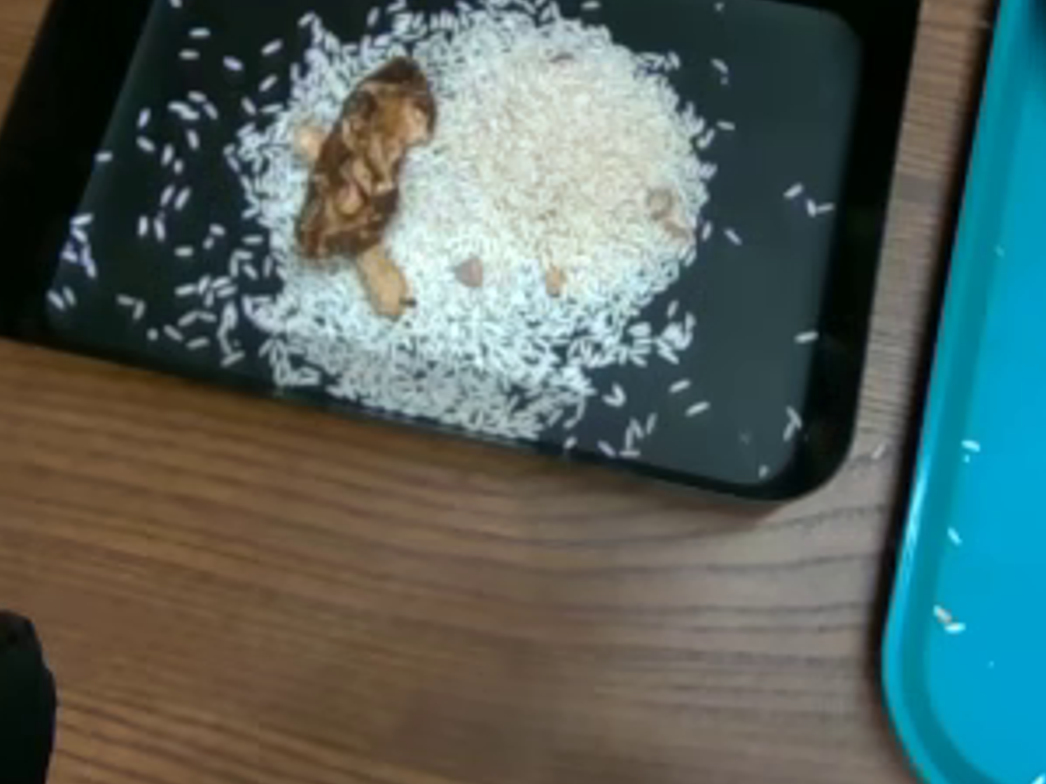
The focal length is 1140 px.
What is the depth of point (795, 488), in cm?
33.9
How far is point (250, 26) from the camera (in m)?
0.393
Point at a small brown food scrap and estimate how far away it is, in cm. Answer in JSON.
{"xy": [390, 117], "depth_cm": 36.7}
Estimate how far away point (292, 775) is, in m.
0.329
